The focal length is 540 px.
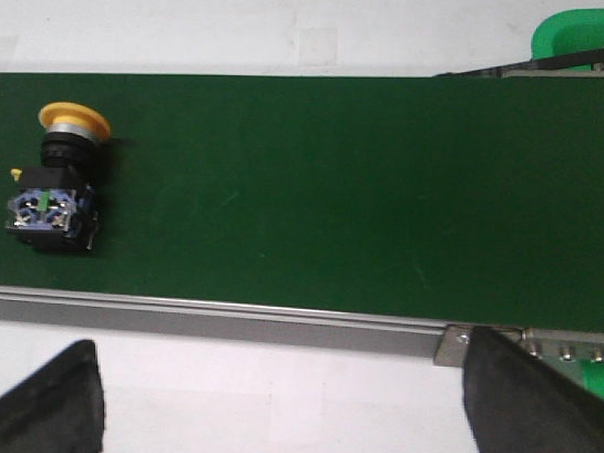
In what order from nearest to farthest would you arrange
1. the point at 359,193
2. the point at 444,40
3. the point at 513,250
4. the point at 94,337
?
the point at 513,250 → the point at 359,193 → the point at 94,337 → the point at 444,40

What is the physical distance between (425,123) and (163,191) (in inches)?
6.03

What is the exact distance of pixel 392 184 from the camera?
0.30 metres

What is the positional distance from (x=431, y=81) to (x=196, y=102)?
14.1 centimetres

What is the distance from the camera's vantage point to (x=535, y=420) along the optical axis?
8.9cm

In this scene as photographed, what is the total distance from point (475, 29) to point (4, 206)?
361 mm

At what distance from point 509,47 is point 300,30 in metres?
0.16

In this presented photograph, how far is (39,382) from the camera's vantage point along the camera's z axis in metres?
0.09

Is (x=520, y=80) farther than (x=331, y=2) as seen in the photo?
No

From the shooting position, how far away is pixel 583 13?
0.39m

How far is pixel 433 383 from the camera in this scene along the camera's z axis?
0.32m

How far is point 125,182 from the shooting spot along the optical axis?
12.25 inches

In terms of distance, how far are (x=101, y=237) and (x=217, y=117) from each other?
0.10 m

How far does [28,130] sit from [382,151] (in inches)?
8.57

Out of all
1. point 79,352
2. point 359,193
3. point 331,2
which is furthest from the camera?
point 331,2

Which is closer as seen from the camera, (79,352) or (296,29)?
(79,352)

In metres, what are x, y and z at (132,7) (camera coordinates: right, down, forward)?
(-0.150, -0.194, 0.481)

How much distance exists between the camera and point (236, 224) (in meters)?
0.29

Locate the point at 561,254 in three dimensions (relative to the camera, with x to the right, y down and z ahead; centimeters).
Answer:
(12.5, 1.3, 27.3)

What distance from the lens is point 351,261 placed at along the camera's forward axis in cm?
27.9

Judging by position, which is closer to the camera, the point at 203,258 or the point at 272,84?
the point at 203,258

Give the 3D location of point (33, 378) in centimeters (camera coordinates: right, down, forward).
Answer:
(-4.6, 2.6, 9.3)

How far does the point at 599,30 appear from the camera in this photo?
39.3cm
